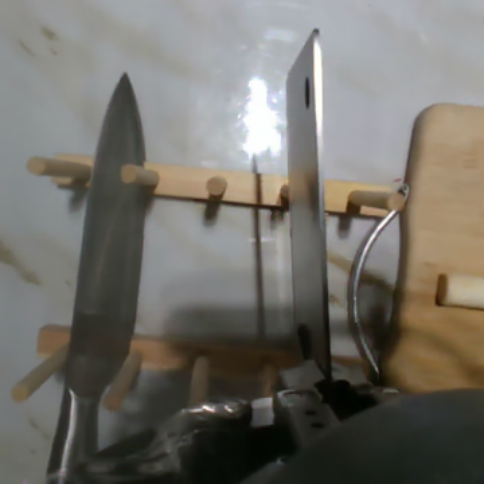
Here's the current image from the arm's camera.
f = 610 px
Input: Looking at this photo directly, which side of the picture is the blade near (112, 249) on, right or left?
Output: left
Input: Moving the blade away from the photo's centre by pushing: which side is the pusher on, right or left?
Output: right
